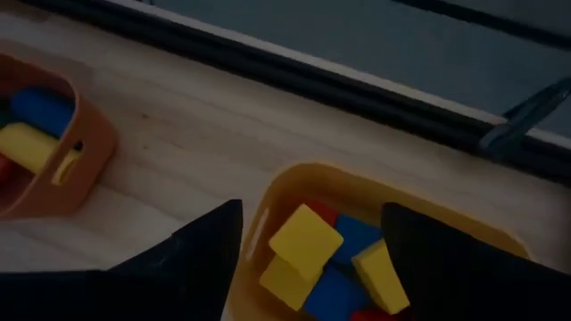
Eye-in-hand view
Operator: Which direction, left or right, aligns the end effector with the yellow bin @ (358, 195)? Tell me briefly.
Robot: Confirmed: right.
Operator: From the wrist camera, does the blue block @ (361, 234) show up left or right of the gripper? Tell me briefly.
Robot: Right, I think.
Operator: State the lateral offset of the red block @ (330, 213) with respect to the gripper tips. [cm] Tell me briefly.
Robot: Best guess: 1.7 cm right.
Operator: From the fingertips, how far forward (along the gripper axis) is the yellow bin? [cm] Tell me briefly.
Robot: About 7.0 cm along the axis.
Operator: Tell the distance of the fingers tips to the yellow block @ (306, 242). [cm] Tell me briefly.
Robot: Approximately 5.7 cm.
Operator: How far is the red block @ (330, 213) from where the picture was taken? [cm] Tell me briefly.
Robot: The camera is 19.1 cm from the red block @ (330, 213).
